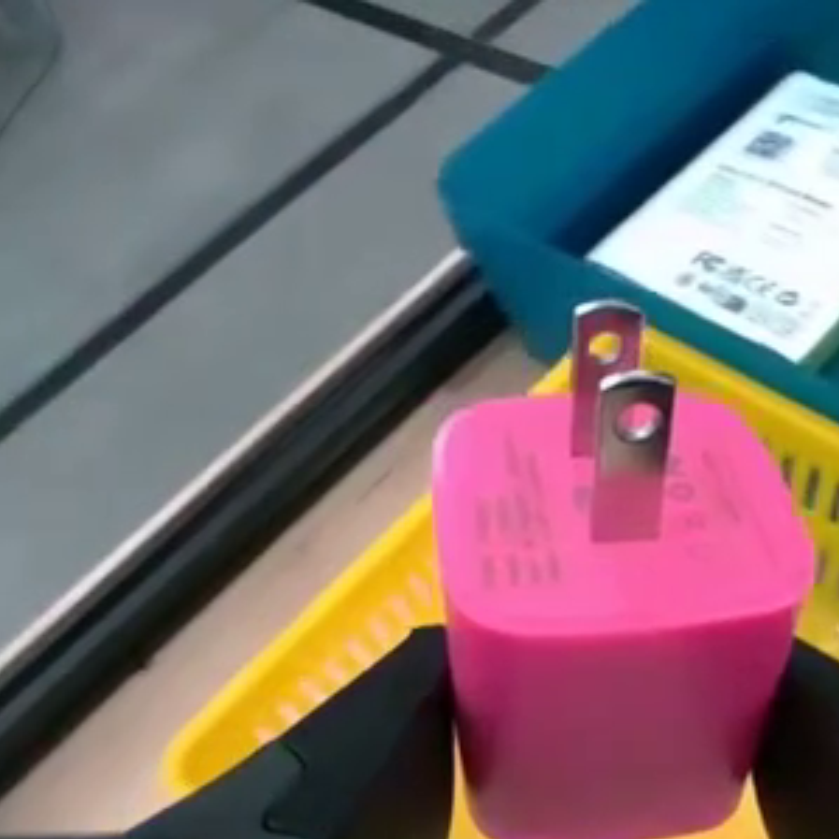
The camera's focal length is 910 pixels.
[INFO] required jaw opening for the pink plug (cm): 3
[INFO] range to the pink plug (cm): 8
